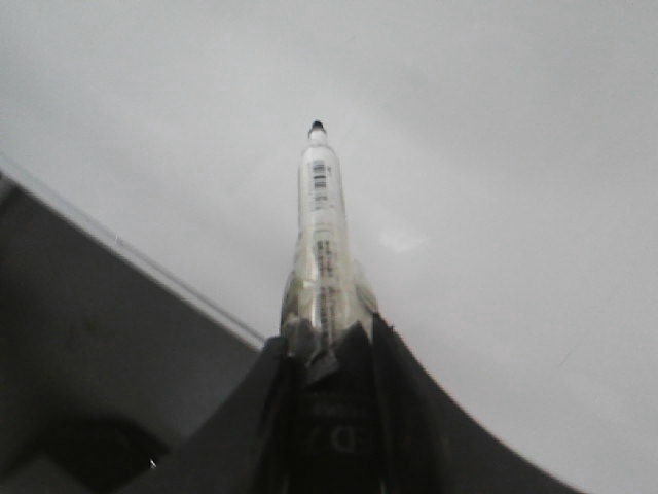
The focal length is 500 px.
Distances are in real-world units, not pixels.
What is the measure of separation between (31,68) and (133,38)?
0.127 meters

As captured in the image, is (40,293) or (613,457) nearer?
(613,457)

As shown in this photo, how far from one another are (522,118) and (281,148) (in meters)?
0.158

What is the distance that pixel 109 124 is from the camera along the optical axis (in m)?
0.418

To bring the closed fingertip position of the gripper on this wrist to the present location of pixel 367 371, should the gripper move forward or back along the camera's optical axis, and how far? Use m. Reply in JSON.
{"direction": "back", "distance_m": 0.021}

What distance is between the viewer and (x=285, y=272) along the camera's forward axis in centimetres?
40.6

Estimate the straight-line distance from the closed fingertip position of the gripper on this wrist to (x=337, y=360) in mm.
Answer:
20

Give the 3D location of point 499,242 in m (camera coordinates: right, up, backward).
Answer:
(0.105, -0.004, -0.308)

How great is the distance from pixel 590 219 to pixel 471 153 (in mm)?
73

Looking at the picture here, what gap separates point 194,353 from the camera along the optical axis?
3.559 feet

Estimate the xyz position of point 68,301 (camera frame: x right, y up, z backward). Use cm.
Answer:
(-55.4, -14.2, -109.9)

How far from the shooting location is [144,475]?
0.069 metres

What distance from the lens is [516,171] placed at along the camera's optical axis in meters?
0.283

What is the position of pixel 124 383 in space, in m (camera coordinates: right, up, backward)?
(-0.415, -0.306, -1.053)

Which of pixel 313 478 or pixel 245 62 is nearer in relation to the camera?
pixel 313 478

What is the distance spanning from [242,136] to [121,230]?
0.616 feet

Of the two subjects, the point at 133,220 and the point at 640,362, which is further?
the point at 133,220

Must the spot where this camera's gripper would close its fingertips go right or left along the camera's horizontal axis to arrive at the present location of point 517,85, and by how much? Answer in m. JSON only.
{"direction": "right", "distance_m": 0.096}

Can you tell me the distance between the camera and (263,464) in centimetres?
6.9

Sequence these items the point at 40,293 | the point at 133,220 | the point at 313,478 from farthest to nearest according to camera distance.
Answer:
the point at 40,293 > the point at 133,220 > the point at 313,478

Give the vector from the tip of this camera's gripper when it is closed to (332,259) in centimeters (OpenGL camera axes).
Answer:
(-0.1, 2.6, -1.3)

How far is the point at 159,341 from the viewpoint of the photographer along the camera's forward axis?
1.087 meters

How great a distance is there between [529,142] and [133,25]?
277 millimetres

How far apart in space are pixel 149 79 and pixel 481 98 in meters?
0.240

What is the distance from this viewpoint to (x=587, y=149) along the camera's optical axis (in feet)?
0.857

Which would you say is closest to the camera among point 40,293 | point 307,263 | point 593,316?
point 307,263

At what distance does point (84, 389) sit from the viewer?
1044mm
